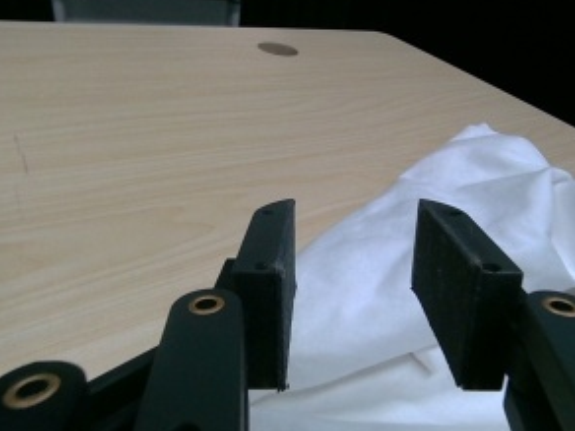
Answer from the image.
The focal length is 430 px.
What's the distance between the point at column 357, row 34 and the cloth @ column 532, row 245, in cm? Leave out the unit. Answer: 54.1
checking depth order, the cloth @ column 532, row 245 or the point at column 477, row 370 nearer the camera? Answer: point at column 477, row 370
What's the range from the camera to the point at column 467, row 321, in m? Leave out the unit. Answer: 0.073
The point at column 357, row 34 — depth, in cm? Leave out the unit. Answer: 65.1
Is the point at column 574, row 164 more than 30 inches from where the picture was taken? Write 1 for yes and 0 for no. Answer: 0
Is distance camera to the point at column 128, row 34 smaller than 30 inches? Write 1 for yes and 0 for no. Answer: 1
